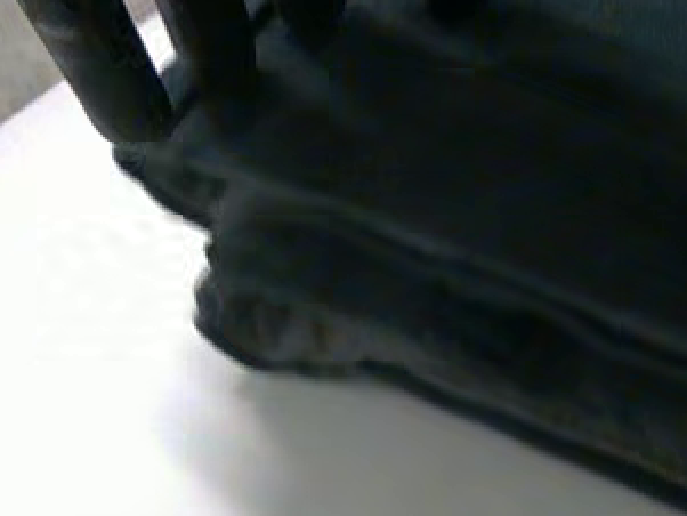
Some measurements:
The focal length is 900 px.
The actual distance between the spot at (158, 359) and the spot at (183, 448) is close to 41 mm.
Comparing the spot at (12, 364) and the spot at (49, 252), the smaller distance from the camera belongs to the spot at (12, 364).
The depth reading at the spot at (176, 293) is 263 mm.
